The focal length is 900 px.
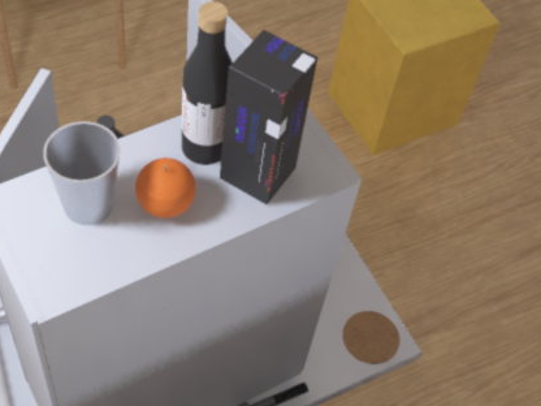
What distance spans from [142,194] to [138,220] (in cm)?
4.7

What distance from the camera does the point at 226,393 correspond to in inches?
58.00

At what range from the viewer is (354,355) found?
5.323ft

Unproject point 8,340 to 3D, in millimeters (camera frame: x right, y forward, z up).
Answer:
(-461, 1577, -241)

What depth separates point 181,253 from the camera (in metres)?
1.040

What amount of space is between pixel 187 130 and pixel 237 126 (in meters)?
0.090

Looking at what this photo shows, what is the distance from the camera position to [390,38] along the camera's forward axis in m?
2.664

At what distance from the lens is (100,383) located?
118.0 centimetres

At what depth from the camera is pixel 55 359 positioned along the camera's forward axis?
41.71 inches

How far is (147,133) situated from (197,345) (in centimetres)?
31.3

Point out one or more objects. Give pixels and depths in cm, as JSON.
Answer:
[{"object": "bolt", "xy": [269, 402], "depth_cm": 153.5}, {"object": "cup", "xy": [83, 162], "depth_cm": 104.5}, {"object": "box", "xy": [265, 115], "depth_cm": 96.3}, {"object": "bottle", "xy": [206, 87], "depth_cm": 99.7}]

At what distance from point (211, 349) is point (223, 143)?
371 millimetres

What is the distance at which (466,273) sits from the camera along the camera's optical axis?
280.7 centimetres

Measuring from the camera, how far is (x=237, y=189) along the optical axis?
1.098m

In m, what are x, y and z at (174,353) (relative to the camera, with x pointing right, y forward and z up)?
(-0.130, 1.232, -0.205)
